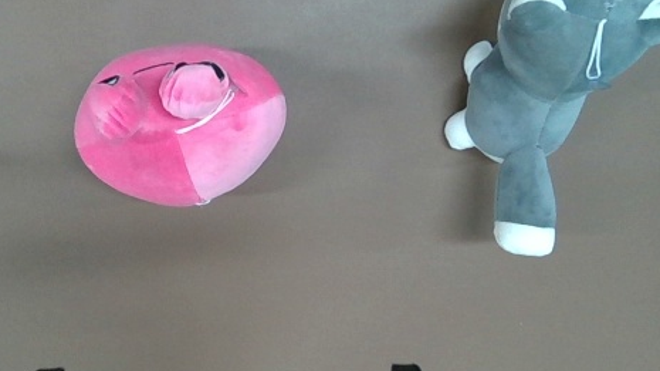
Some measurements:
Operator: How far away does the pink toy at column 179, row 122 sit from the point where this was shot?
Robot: 0.429 m.
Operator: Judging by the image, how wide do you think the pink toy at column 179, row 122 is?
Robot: 0.180 m.
